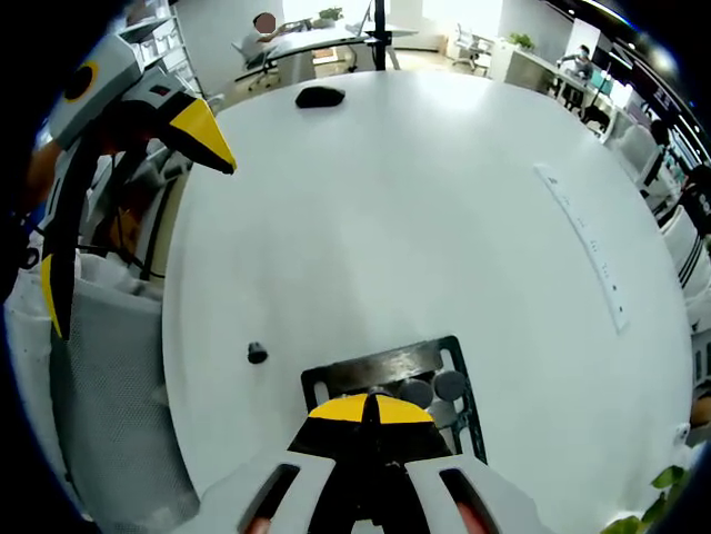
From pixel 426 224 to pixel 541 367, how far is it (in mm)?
195

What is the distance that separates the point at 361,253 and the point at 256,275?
0.109m

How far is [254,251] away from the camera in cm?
23.1

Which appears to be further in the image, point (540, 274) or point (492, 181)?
point (492, 181)

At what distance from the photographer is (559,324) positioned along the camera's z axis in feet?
0.633

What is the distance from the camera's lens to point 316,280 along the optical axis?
0.711 feet

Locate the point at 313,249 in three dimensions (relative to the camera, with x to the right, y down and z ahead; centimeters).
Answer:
(-5.2, -3.4, 22.9)

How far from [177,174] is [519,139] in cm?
145.6

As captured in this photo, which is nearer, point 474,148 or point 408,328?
point 408,328

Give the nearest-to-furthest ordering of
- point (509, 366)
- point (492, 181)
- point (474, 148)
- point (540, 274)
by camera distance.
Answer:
point (509, 366) < point (540, 274) < point (492, 181) < point (474, 148)

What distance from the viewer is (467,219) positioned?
240mm

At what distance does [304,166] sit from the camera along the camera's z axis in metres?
0.276

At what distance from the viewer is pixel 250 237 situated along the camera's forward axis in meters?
0.238

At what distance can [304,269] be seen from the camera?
0.221 meters

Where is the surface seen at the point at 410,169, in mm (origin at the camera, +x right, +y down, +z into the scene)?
(55, -143, 269)

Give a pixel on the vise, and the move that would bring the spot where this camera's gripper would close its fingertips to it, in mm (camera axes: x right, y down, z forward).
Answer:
(383,368), offset (7, -6, 21)

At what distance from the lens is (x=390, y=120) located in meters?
0.316

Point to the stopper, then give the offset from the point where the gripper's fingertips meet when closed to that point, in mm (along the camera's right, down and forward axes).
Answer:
[257, 354], offset (-98, -1, 56)

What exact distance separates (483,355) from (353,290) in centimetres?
13.3
